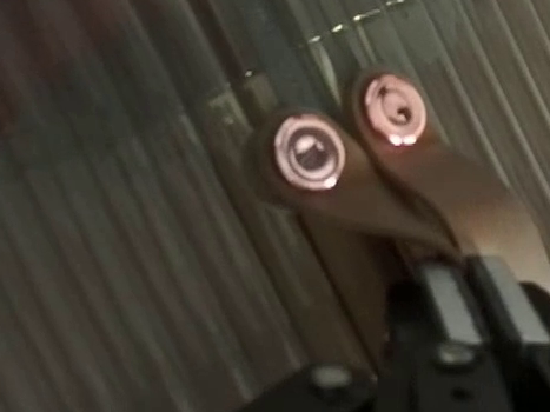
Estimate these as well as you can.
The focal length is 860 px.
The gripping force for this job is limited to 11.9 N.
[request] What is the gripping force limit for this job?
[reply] 11.9 N
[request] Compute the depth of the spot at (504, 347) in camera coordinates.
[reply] 14.4 centimeters
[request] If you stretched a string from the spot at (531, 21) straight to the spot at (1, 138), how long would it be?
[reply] 13.6 centimeters
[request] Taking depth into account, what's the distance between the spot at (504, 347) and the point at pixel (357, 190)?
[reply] 4.3 centimeters
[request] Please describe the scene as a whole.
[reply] A ribbed, greyish surface with diagonal lines fills most of the background. Two brownish, rounded strips with shiny, pinkish rings at their ends extend from the right towards the centre. Black and grey mechanical parts, which appear to belong to the gripper, occupy the lower right, and the image is somewhat blurred.
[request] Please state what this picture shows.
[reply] The picture shows a blurry close view of two brownish strips with shiny, pinkish ring-shaped ends in front of a ribbed surface, with dark mechanical parts at the lower right.
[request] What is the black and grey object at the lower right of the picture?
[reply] Apparently part of the gripper
